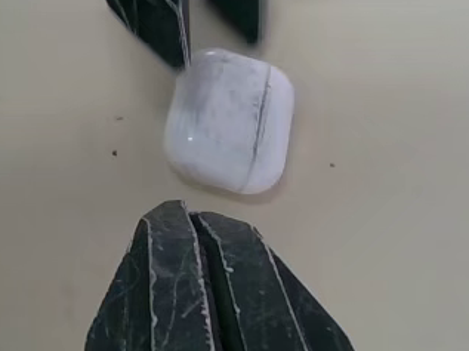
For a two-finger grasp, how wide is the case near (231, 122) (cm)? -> My estimate is 4.5cm.
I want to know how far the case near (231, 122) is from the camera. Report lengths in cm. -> About 21.1cm.
